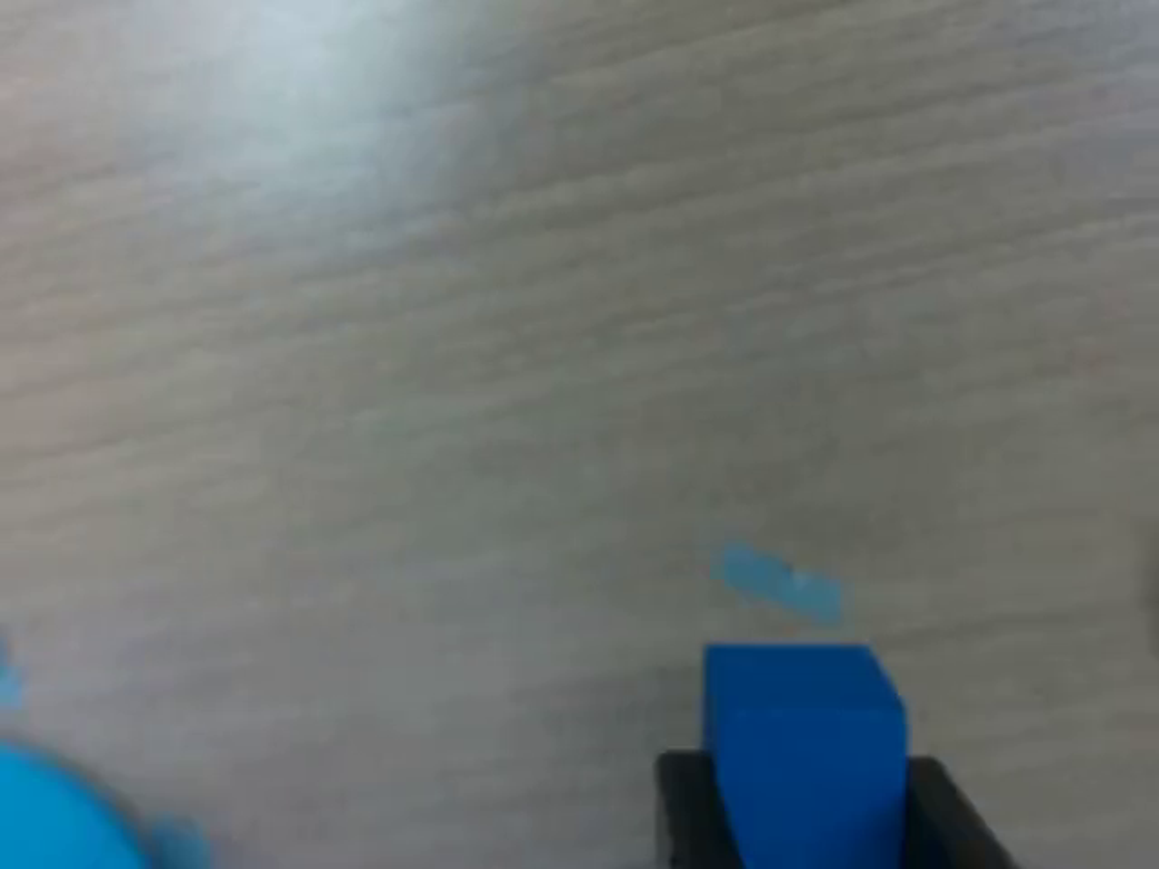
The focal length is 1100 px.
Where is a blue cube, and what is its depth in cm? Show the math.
Pixel: (803, 719)
Endpoints: (714, 756), (906, 756)
Size in the image = 906 - 714 = 192 px
Actual size ~ 2.4 cm
Distance from the camera = focal length * actual size / size in the image = 1100 * 2.4 / 192 = 13.8 cm
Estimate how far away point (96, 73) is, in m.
0.186
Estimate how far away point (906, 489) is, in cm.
19.1
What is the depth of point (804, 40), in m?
0.177
